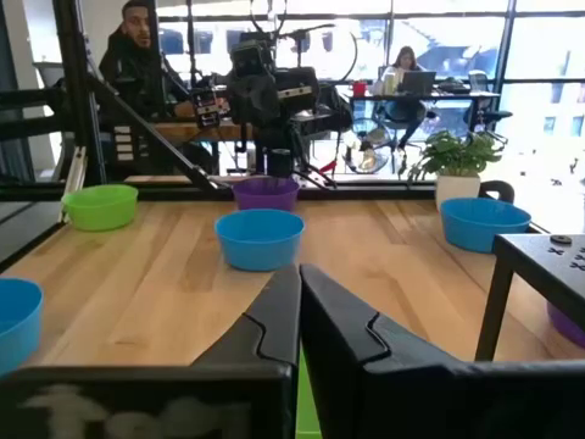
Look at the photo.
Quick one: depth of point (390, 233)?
61.6 centimetres
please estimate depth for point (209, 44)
400.0 centimetres
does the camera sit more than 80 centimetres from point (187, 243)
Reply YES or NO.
NO
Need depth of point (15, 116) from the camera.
81.2 centimetres
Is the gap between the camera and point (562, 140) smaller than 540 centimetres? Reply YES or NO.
YES
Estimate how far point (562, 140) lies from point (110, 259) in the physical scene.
465.3 centimetres
